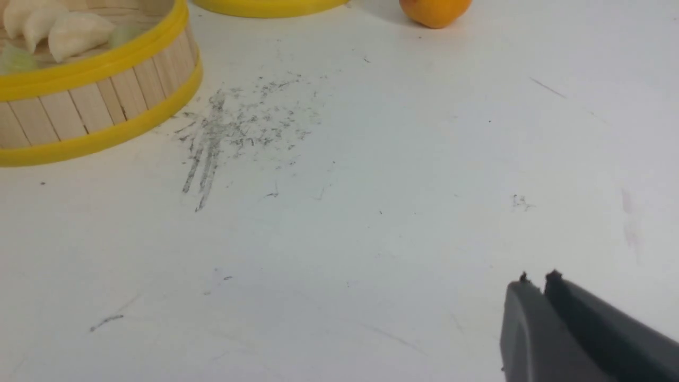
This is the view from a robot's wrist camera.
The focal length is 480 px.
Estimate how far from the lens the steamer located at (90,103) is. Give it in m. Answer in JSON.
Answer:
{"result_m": 0.344}
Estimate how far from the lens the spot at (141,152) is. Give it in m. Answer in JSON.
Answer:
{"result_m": 0.366}
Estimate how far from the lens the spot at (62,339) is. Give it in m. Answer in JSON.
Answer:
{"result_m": 0.249}
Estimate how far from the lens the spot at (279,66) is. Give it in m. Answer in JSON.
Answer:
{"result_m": 0.461}
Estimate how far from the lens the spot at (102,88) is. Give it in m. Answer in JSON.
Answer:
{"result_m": 0.344}
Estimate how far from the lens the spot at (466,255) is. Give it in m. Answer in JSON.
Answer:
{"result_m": 0.282}
